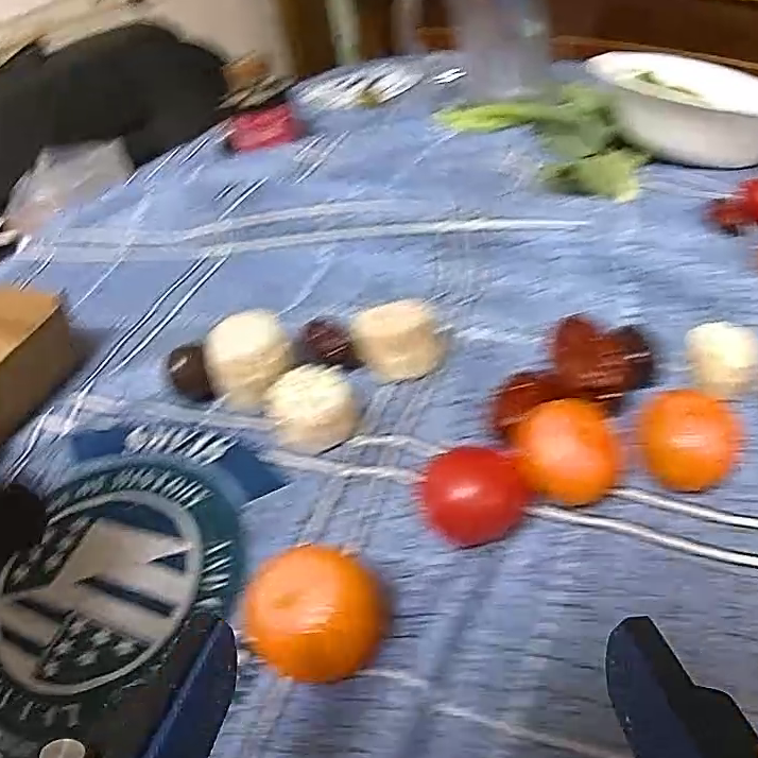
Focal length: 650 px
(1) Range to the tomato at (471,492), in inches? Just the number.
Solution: 7.2
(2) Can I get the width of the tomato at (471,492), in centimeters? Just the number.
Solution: 3.0
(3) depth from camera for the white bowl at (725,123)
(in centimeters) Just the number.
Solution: 33.3
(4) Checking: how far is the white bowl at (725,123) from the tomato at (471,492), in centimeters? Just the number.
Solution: 31.4
